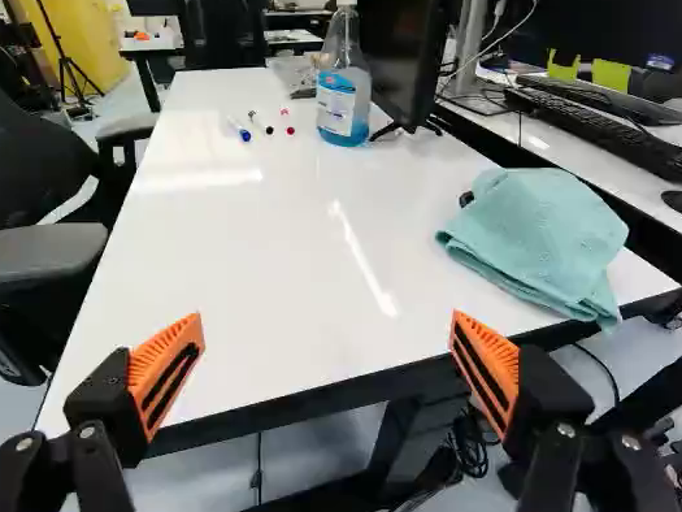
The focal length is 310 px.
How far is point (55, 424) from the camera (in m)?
0.192
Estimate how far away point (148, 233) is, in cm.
38.1
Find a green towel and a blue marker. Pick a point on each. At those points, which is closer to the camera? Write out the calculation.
Green towel: at (537, 233), depth: about 30.8 cm
Blue marker: at (237, 126), depth: about 65.3 cm
Depths: 30.8 < 65.3
Answer: green towel
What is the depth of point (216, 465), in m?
0.794
